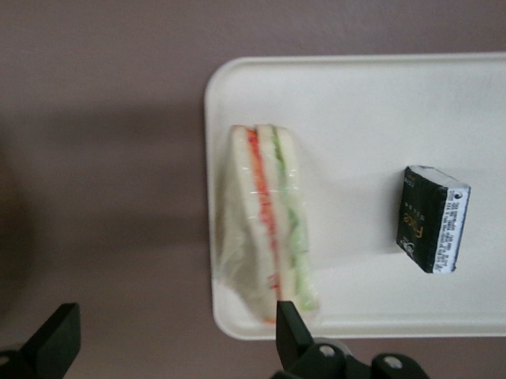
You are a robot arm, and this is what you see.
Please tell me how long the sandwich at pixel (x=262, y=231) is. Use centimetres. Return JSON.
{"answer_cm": 14.9}

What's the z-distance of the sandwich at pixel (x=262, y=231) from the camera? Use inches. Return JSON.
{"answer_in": 9.7}

